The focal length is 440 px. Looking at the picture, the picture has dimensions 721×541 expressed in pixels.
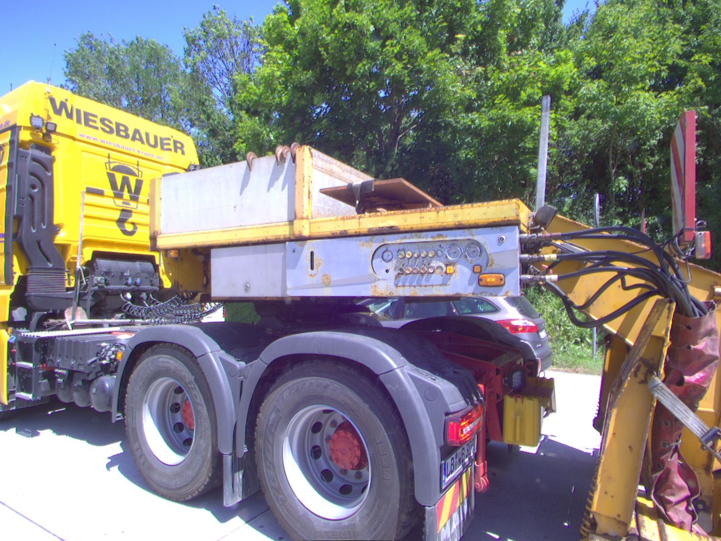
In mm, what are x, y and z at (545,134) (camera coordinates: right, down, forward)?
(950, -670, 2313)

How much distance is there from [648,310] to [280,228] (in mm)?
1888

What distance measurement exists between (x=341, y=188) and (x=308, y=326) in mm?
1691

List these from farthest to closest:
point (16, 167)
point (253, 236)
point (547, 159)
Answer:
point (16, 167) → point (253, 236) → point (547, 159)

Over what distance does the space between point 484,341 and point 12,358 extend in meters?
4.65

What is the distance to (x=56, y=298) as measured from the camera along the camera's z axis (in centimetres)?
467

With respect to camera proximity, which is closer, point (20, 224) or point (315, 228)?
point (315, 228)

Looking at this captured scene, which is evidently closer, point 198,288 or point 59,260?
point 198,288

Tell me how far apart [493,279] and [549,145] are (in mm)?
816

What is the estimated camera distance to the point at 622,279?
220 cm

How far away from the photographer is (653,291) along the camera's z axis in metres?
2.13

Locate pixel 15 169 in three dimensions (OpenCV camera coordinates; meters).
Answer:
(-3.52, -0.99, 4.44)

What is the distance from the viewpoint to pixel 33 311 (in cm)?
470

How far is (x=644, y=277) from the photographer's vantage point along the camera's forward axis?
1.82 metres

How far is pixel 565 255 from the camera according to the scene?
2312 millimetres

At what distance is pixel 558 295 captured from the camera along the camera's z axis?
230 centimetres

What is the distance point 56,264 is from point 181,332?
181 cm

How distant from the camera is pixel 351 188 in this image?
8.50 feet

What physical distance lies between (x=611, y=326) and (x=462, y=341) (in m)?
1.51

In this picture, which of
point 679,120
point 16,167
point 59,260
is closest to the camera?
point 679,120

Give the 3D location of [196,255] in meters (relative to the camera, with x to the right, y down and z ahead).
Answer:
(-1.21, -0.10, 3.24)

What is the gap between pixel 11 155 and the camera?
4.47 meters

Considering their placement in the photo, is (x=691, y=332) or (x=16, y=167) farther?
(x=16, y=167)
